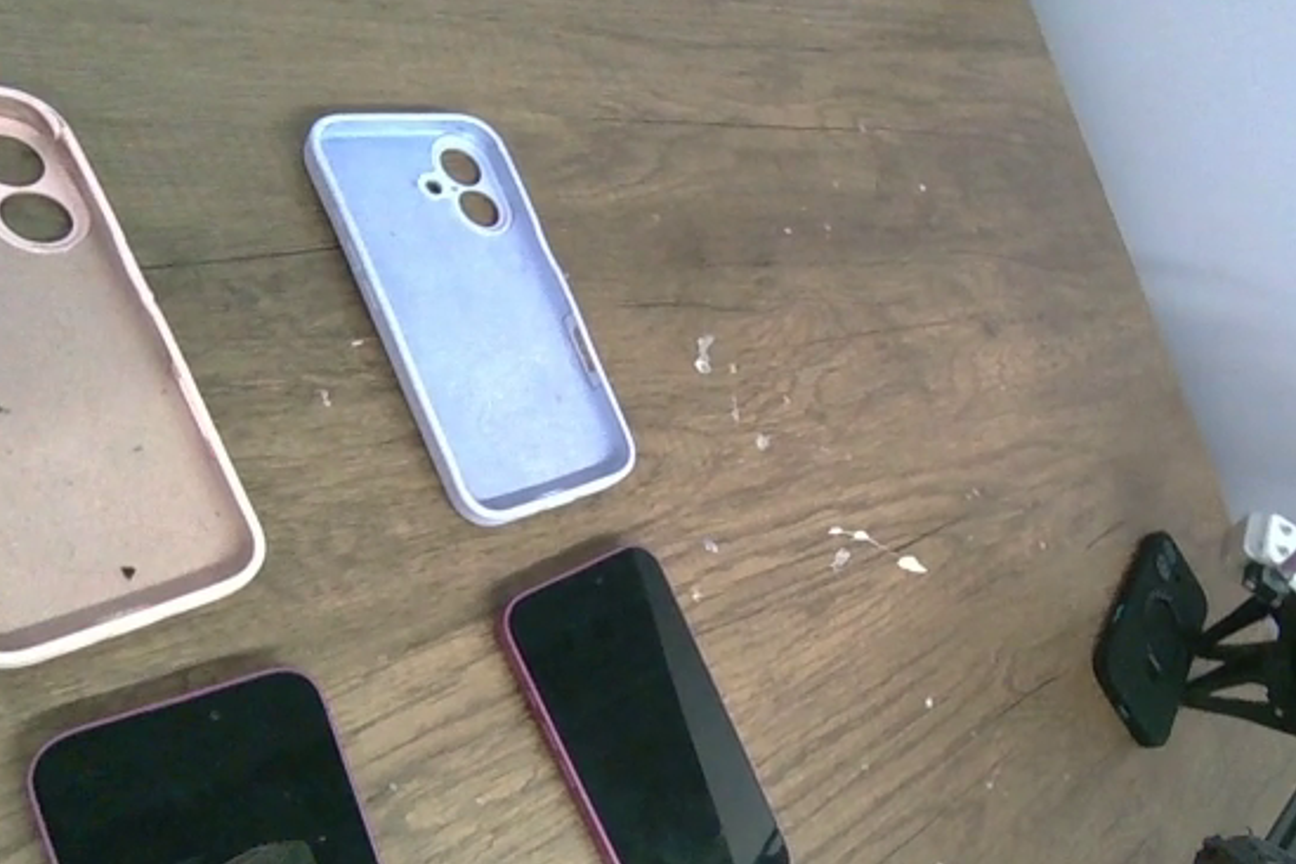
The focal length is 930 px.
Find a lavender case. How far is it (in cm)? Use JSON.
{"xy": [480, 322], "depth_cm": 34.1}
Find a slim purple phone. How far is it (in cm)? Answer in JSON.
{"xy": [622, 692], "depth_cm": 33.7}
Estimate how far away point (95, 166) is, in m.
0.27
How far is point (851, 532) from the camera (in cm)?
45.1
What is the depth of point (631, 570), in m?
0.35
